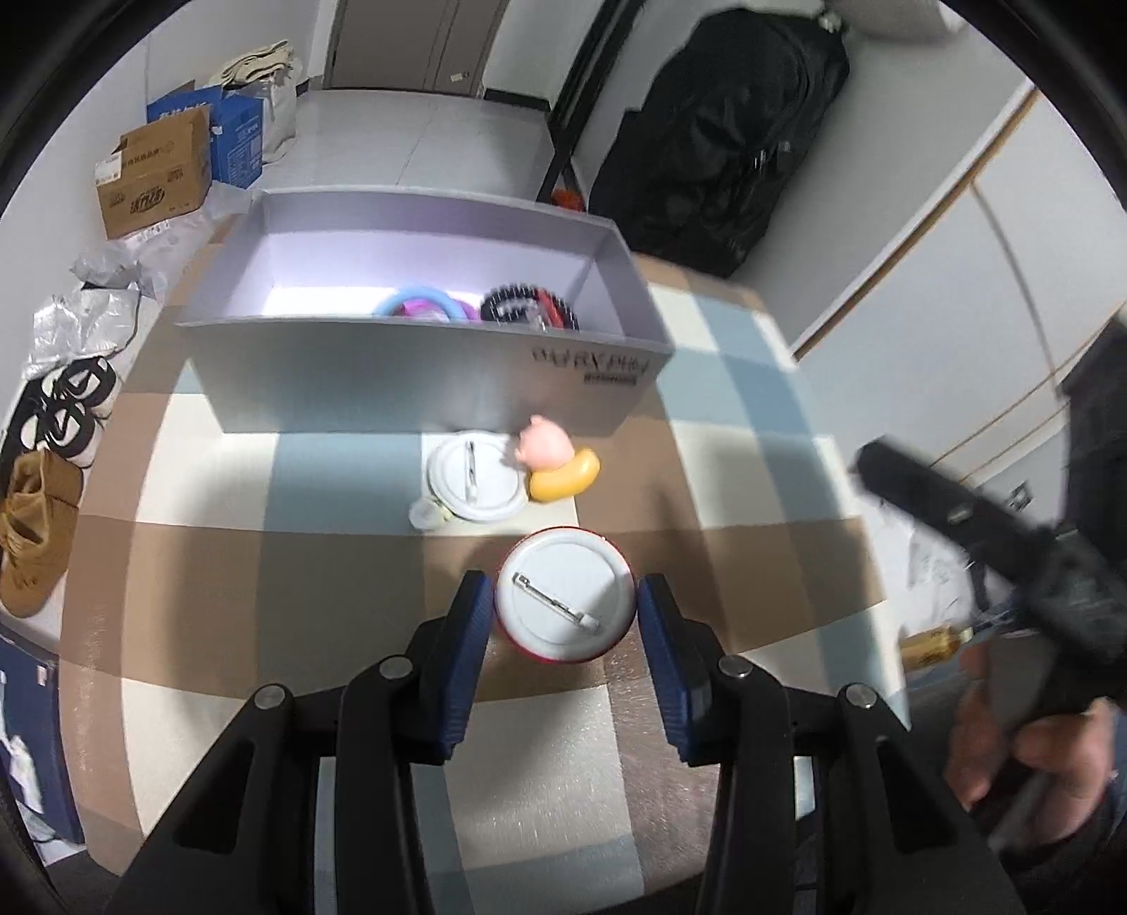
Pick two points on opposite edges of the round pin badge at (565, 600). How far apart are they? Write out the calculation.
Actual span ≈ 4.1 cm
Endpoints: (565, 527), (565, 664)
Apparent span = 664 - 527 = 137 px
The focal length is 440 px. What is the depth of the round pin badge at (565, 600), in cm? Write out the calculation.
Depth = focal length * actual span / apparent span = 440 * 4.1 / 137 = 13.2 cm
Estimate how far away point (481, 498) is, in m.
0.169
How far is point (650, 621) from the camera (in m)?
0.103
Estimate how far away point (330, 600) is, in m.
0.133
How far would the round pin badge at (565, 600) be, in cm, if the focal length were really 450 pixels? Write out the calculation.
Depth = focal length * actual span / apparent span = 450 * 4.1 / 137 = 13.5 cm
